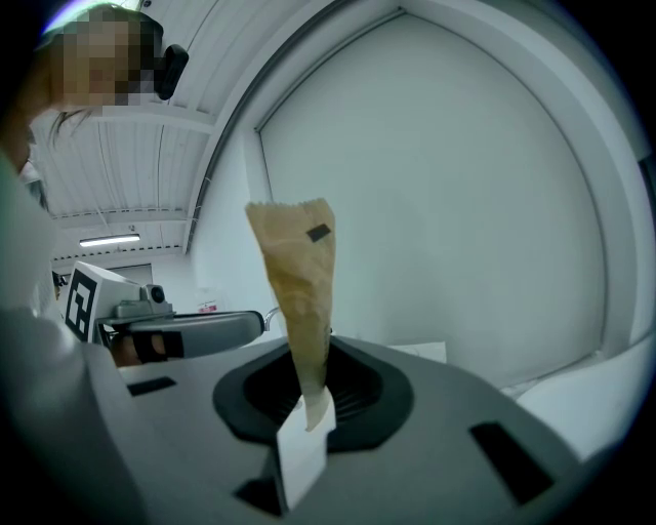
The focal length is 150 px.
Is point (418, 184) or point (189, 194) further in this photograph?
point (189, 194)

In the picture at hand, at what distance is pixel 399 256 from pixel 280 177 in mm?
858

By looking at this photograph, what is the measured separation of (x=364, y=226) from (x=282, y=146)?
82.2 centimetres

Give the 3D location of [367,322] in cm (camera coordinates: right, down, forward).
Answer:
(17.6, 26.7, 63.5)

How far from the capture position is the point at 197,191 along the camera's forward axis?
61.02 inches

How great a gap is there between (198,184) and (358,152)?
1.96 metres

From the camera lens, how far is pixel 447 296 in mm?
442

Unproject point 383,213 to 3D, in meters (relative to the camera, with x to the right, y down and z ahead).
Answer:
(0.217, -0.180, 0.557)

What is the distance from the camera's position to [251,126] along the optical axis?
0.99m

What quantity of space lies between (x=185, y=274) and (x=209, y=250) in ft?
8.82

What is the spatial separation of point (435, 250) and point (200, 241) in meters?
2.83

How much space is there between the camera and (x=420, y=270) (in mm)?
494

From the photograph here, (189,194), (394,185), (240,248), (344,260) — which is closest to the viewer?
(394,185)

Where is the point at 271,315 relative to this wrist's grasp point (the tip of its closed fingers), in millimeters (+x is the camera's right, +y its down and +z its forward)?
(-201, 149, 435)

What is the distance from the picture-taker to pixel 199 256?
7.186 feet

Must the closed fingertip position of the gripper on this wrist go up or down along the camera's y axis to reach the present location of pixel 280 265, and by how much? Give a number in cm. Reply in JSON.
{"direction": "up", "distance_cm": 5.1}

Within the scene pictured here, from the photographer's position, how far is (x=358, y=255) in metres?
0.64

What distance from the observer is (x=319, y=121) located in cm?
68.7

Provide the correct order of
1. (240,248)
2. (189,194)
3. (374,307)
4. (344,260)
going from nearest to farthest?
(374,307) → (344,260) → (240,248) → (189,194)

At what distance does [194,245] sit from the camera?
100.07 inches

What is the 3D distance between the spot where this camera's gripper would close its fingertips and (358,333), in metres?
0.64

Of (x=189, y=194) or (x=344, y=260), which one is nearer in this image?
(x=344, y=260)

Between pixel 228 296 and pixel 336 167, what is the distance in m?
1.41

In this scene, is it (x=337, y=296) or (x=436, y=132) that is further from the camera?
(x=337, y=296)

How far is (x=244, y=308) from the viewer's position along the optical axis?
42.39 inches

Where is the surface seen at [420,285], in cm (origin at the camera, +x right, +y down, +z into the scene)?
(33.2, 8.7, 49.7)

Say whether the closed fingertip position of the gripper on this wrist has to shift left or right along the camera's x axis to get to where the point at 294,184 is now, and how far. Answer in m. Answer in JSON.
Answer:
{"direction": "left", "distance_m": 0.180}
